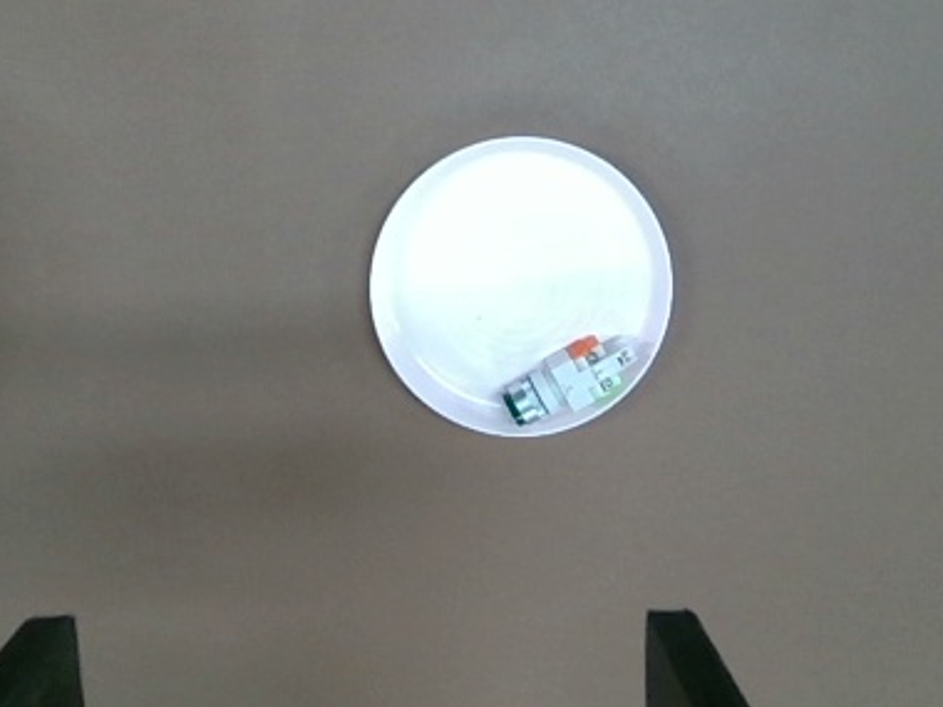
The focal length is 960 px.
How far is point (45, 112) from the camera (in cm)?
60.0
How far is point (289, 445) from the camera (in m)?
0.618
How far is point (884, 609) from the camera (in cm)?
61.9
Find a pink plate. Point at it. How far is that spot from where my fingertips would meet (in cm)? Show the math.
Where the fingertips would meet: at (364, 631), depth ≈ 16.4 cm
Pink plate: at (485, 244), depth ≈ 59.7 cm
Forward = object depth − fingertip depth = 59.7 − 16.4 = 43.3 cm
Right of the fingertips ≈ 4.7 cm
Down from the fingertips ≈ -8.3 cm
Straight-line distance = √(forward² + right² + down²) = √(43.3² + 4.7² + (-8.3)²) = 44.3 cm
